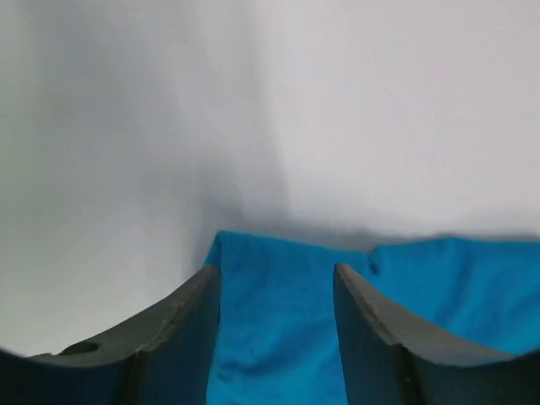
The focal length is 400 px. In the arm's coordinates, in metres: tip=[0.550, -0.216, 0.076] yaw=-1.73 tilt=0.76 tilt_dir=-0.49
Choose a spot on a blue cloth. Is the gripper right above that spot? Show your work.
Blue cloth: at (514, 296)
Spot straight below the gripper: (253, 240)
Gap right in the image ≈ 0.166 m
Gap up in the image ≈ -0.051 m
Image right, in the arm's axes = (cos(yaw), sin(yaw)) = (cos(-1.73), sin(-1.73)) = (-0.159, -0.987)
Image up, in the arm's axes = (-sin(yaw), cos(yaw)) = (0.987, -0.159)
Move = gap right × image right + gap up × image up = 0.166 × (-0.159, -0.987) + (-0.051) × (0.987, -0.159) = (-0.077, -0.156) m
Target = tip + move = (0.550, -0.216) + (-0.077, -0.156) = (0.473, -0.372) m
Distance to move = √((-0.077)² + (-0.156)²) = 0.174 m
Lined up (within 0.02 m)? 0.174 ≥ 0.02, so no
